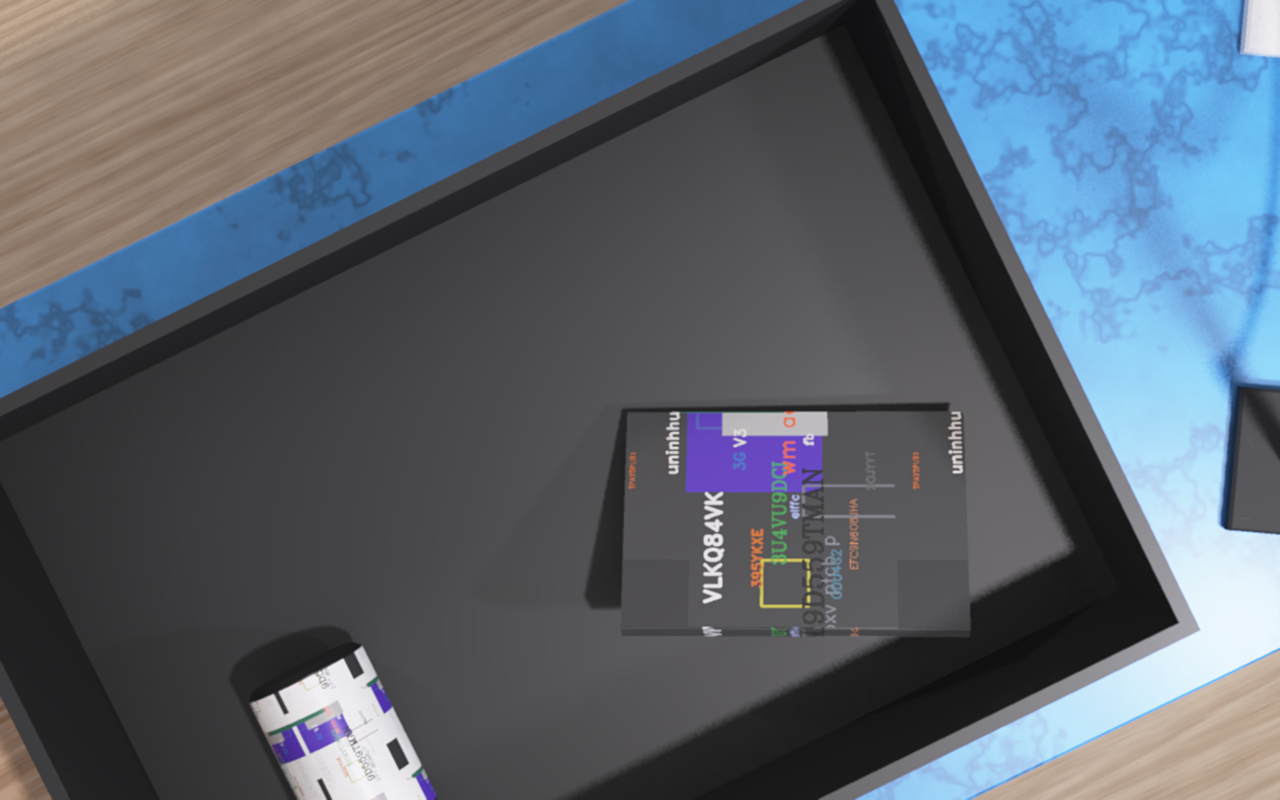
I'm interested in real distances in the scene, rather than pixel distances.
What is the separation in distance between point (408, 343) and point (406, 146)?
0.393ft

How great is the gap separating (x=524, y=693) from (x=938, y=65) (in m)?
0.46

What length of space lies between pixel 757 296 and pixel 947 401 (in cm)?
13.2

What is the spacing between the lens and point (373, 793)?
1.44 metres

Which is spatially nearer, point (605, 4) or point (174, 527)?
point (174, 527)

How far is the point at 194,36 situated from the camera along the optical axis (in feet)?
7.21

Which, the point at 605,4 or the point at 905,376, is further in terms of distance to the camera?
the point at 605,4

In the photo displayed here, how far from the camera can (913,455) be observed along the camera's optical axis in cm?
146.8

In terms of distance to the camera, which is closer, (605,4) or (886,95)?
(886,95)

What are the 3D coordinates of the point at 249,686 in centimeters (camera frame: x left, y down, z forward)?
(23.8, 17.5, 150.8)

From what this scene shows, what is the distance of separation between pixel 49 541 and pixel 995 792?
1018 mm

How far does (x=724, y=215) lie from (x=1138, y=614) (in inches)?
13.47

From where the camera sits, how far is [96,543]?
4.941 ft

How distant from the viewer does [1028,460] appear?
4.933 feet

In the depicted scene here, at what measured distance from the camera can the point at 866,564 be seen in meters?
1.44

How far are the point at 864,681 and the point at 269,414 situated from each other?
0.40m

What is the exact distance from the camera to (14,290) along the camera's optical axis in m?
2.21

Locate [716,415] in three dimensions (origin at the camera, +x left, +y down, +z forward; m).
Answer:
(-0.046, 0.009, 1.487)

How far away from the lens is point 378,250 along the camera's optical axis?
146.9 centimetres

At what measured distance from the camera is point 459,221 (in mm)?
1500

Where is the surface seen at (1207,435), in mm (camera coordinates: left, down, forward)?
(-346, 22, 1506)
